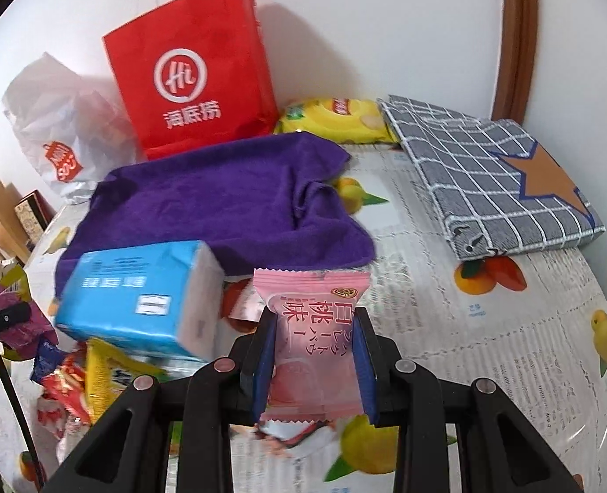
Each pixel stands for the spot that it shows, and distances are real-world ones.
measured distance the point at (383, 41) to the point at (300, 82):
17 cm
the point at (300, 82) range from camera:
42 cm
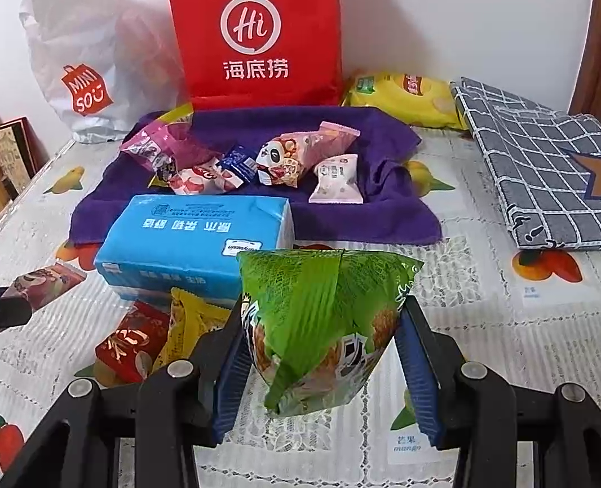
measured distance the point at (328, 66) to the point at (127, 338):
39 cm
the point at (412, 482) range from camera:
17 cm
